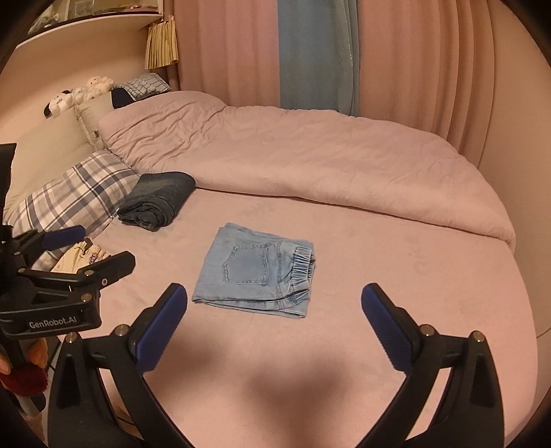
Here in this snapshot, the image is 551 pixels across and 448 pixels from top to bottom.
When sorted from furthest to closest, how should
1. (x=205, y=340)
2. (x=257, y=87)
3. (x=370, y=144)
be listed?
(x=257, y=87) → (x=370, y=144) → (x=205, y=340)

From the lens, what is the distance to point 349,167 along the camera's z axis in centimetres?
61.5

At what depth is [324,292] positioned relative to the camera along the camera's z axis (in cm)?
40.1

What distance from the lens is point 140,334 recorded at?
2.59 inches

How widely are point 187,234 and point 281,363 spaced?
40.0cm

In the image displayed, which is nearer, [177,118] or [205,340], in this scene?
[205,340]

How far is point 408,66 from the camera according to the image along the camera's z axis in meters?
0.750

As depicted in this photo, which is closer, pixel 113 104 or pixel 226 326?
pixel 226 326

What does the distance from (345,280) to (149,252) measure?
1.601 feet

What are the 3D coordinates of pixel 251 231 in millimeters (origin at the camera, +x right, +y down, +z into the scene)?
(-58, 14, 511)

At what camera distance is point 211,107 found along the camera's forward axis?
3.470 ft

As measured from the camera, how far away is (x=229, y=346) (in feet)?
1.057

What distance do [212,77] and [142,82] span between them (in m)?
0.503

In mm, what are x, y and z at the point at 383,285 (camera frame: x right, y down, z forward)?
(229, 127, 399)

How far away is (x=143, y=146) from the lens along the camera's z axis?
753 millimetres

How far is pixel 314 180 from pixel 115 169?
755 mm

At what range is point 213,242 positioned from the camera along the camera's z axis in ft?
1.554

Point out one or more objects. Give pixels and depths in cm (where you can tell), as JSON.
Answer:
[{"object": "plaid grey-and-white pillow", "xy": [72, 193]}, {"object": "dark-blue folded jeans", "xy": [157, 200], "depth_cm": 53.8}, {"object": "small white plush toys", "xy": [79, 93]}]
